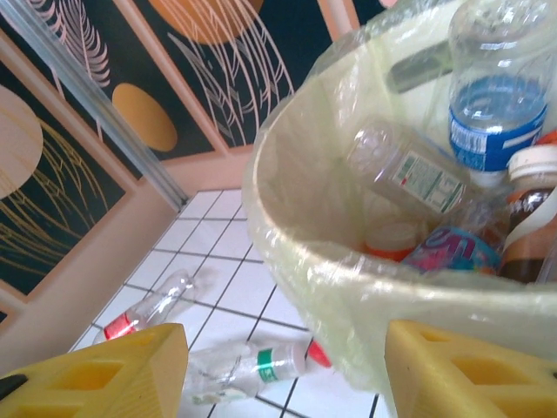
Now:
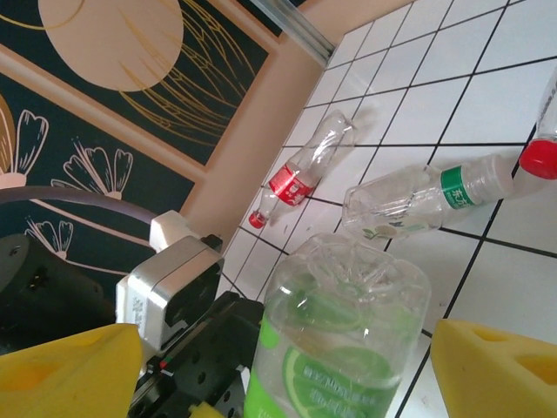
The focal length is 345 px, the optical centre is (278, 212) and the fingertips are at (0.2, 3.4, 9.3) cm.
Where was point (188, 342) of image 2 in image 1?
out of view
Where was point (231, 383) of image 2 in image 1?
out of view
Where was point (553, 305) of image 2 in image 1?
out of view
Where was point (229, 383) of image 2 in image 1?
out of view
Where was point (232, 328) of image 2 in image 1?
out of view
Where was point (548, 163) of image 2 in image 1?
[324, 358]
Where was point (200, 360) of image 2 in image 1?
out of view
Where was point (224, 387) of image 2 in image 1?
out of view
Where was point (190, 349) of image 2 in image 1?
out of view
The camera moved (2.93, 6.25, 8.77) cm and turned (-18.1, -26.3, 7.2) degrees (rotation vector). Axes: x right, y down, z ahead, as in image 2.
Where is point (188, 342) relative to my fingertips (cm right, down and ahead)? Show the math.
Match in image 1: out of view, so can't triangulate
Depth ≈ 18.6 cm
Right of the camera = (x - centre x) × depth / focal length = (188 - 278) × 18.6 / 345 = -4.9 cm
Down from the camera = (y - centre y) × depth / focal length = (342 - 212) × 18.6 / 345 = 7.0 cm
Offset = (right, down, depth) - fingertips = (-4.9, 7.0, 18.6) - (0.2, 3.4, 9.3) = (-5.1, 3.6, 9.3) cm
If I closed now, would that point be between the fingertips? no
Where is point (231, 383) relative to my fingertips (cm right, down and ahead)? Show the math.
Match in image 1: out of view, so can't triangulate
Depth ≈ 21.0 cm
Right of the camera = (x - centre x) × depth / focal length = (231 - 278) × 21.0 / 345 = -2.9 cm
Down from the camera = (y - centre y) × depth / focal length = (383 - 212) × 21.0 / 345 = 10.4 cm
Offset = (right, down, depth) - fingertips = (-2.9, 10.4, 21.0) - (0.2, 3.4, 9.3) = (-3.1, 7.0, 11.7) cm
If I closed now, would that point be between the fingertips? no
